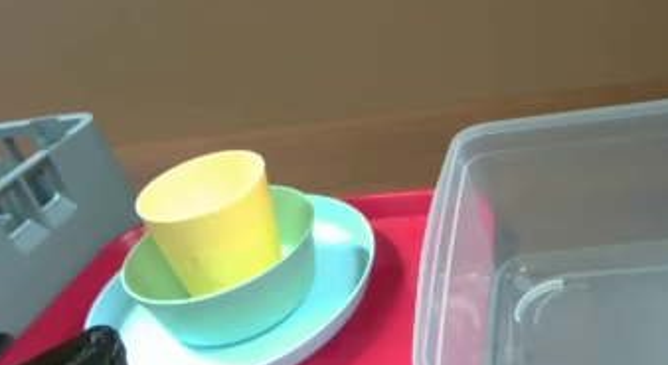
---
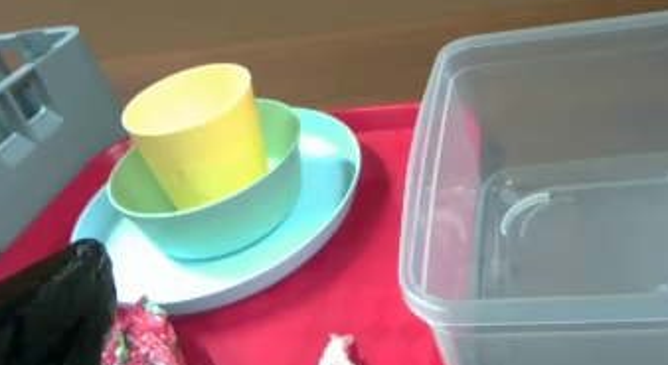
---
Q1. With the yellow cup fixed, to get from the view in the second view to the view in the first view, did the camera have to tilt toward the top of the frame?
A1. yes

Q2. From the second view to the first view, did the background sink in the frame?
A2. yes

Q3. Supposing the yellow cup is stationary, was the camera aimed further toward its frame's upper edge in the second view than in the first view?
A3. no

